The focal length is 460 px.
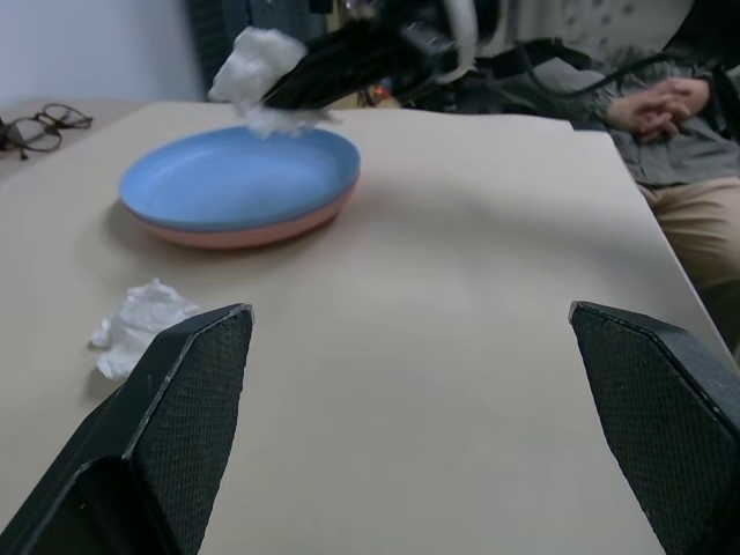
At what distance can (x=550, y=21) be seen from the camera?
264 mm

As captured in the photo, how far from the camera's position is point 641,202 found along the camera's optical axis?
14.86 inches

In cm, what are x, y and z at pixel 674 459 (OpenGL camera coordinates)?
(4.6, -2.7, -6.7)

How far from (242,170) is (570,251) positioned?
286mm

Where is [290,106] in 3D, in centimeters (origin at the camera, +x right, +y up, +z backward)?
(-4.6, 10.6, -27.5)

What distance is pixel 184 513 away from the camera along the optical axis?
0.214 feet

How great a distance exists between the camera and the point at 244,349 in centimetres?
9.6

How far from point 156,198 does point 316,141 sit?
151 mm

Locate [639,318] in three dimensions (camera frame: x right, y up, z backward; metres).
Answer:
(0.050, -0.007, -0.083)

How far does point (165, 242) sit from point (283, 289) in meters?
0.11

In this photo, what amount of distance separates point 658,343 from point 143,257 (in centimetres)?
32.5

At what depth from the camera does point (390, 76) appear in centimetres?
26.2

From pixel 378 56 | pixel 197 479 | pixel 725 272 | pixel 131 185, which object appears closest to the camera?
pixel 197 479

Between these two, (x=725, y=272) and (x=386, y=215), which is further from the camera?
(x=725, y=272)

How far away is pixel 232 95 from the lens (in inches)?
10.57

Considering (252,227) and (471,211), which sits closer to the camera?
(252,227)

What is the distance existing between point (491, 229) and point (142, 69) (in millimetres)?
856

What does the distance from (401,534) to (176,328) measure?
13.4 centimetres

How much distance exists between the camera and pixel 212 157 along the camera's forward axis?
0.43 m

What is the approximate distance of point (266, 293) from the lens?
28.7cm

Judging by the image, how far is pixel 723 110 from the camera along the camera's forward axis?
0.92 meters

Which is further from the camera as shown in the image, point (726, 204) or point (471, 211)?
point (726, 204)

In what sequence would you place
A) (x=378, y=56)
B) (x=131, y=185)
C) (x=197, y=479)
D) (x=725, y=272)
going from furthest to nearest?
(x=725, y=272) > (x=131, y=185) > (x=378, y=56) > (x=197, y=479)
